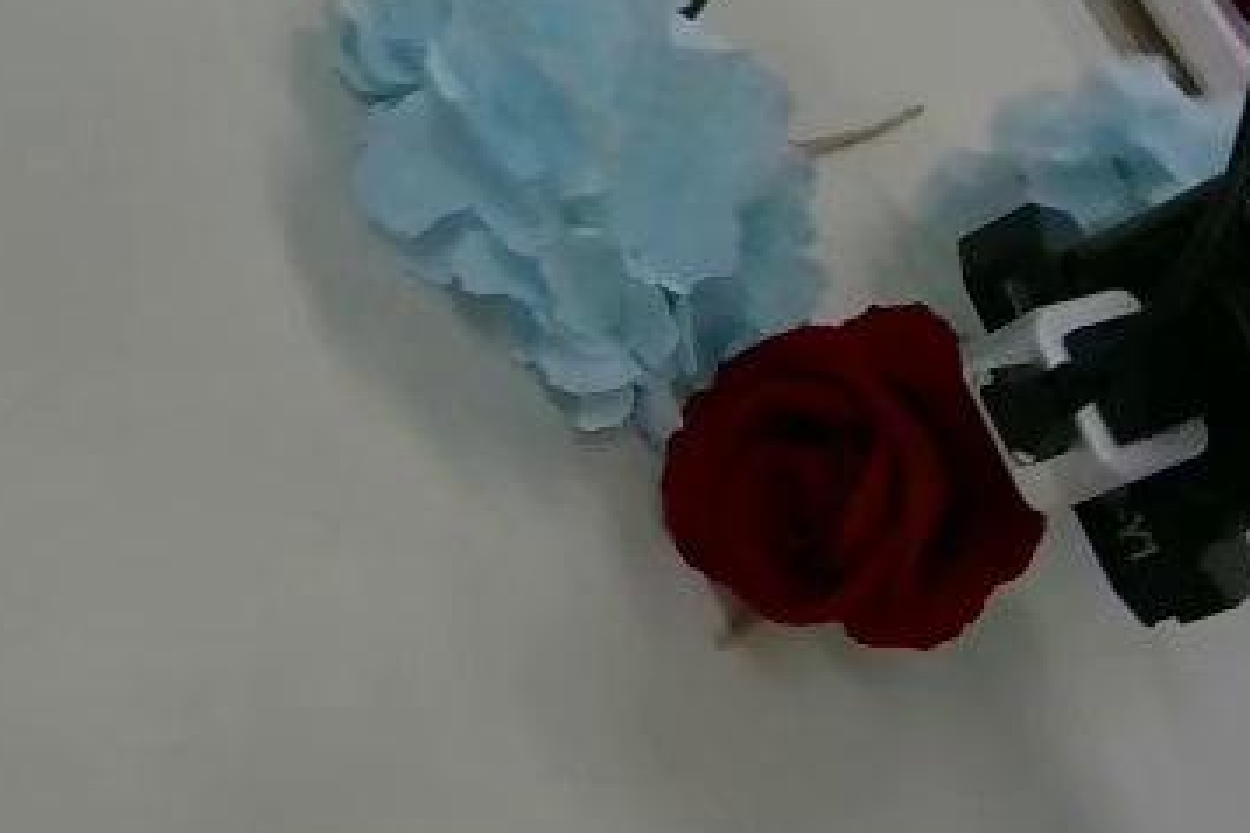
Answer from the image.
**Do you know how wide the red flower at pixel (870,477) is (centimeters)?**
Around 8.0 cm across.

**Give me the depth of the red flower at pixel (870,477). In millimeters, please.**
Looks like 332 mm.

